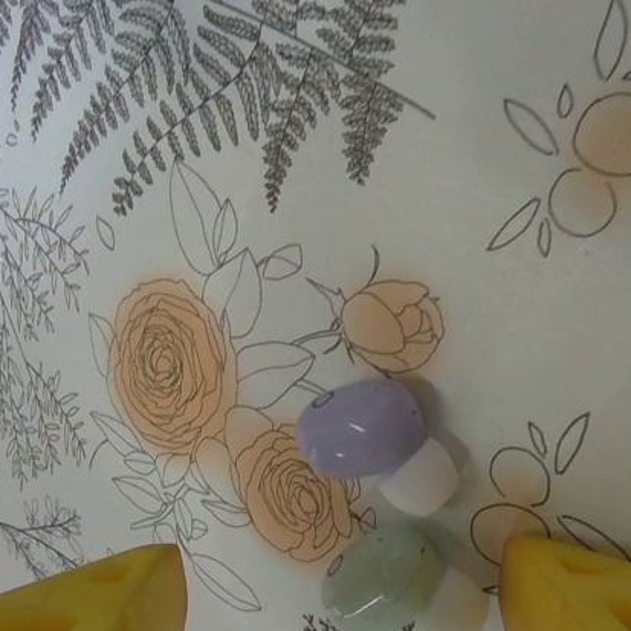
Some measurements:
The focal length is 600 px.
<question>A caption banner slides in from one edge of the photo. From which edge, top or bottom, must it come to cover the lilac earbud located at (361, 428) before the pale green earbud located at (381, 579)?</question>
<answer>top</answer>
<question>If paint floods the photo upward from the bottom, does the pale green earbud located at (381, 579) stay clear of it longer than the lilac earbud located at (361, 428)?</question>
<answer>no</answer>
